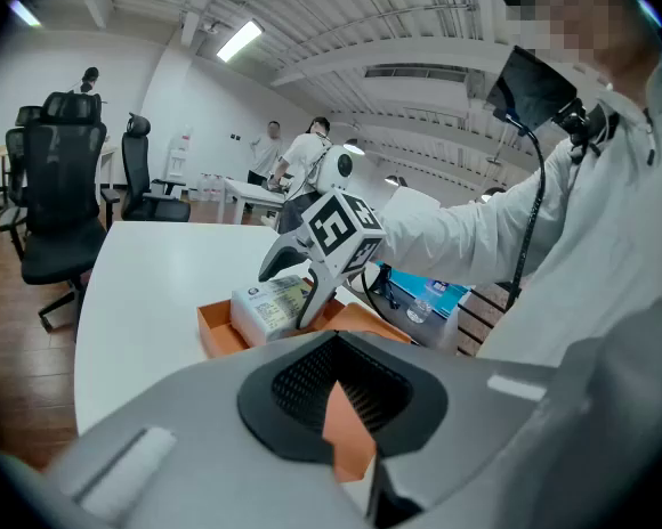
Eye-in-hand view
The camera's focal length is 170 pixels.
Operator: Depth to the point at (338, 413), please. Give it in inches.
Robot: 7 in
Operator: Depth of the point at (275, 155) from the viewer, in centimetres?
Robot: 234 cm
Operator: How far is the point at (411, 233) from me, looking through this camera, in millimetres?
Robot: 241 mm
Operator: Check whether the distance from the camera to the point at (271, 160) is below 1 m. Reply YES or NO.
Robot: NO
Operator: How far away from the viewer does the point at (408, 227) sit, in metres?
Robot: 0.24 m
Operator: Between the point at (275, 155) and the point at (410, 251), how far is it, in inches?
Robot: 113 in
